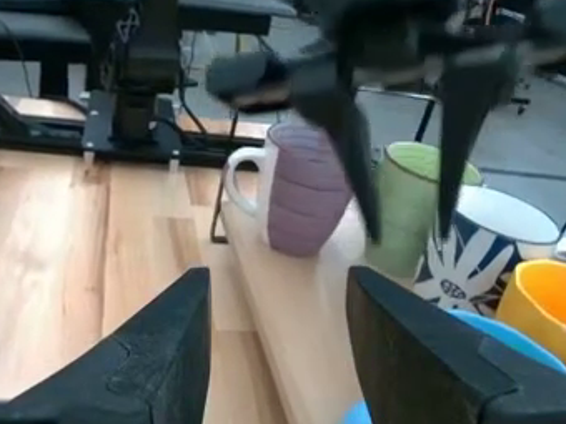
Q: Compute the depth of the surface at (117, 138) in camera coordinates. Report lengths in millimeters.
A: Roughly 678 mm.
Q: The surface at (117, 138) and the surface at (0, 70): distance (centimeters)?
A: Estimated: 37.0 cm.
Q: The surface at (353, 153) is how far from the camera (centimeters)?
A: 25.9 cm, roughly.
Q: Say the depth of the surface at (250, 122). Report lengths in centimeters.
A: Around 86.6 cm.
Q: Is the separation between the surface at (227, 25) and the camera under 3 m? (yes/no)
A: Yes
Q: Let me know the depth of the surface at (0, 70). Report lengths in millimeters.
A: The camera is 882 mm from the surface at (0, 70).
